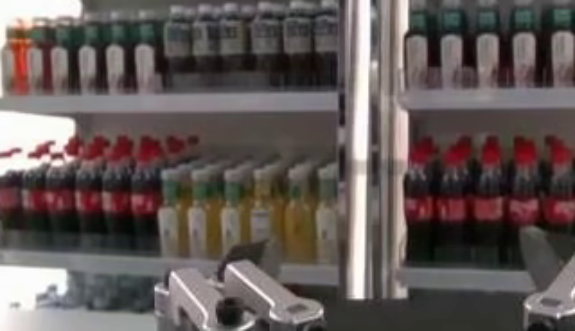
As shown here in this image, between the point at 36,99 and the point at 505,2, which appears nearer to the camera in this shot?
the point at 505,2

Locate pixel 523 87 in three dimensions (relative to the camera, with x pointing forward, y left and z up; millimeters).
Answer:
(1112, -472, 154)

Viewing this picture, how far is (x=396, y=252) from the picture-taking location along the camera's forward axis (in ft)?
3.91

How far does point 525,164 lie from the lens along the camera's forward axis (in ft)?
3.60

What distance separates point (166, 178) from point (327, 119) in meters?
0.45

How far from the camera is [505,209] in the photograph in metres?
1.12

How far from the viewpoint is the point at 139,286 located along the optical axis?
1.61 meters

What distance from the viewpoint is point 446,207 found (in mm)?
1147

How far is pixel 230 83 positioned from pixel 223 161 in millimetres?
221

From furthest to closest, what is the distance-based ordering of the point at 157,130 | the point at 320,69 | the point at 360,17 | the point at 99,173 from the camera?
the point at 157,130 > the point at 99,173 > the point at 320,69 > the point at 360,17

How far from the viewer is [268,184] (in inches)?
50.69

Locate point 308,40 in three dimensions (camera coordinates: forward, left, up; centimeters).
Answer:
(126.6, -4.7, 26.9)

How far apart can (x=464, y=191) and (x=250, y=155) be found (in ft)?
1.98

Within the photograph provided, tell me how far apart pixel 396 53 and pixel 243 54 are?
0.34 m

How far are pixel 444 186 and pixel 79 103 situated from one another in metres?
0.84

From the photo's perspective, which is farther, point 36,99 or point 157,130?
point 157,130

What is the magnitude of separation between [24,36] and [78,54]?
142 millimetres

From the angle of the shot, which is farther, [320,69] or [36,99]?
[36,99]

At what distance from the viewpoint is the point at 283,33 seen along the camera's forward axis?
1.29 m

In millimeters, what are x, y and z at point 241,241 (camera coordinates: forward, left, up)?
(1300, 90, -159)

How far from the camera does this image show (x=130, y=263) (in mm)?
1368

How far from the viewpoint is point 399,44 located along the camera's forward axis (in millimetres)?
1191

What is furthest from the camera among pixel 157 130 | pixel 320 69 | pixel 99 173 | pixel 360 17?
pixel 157 130
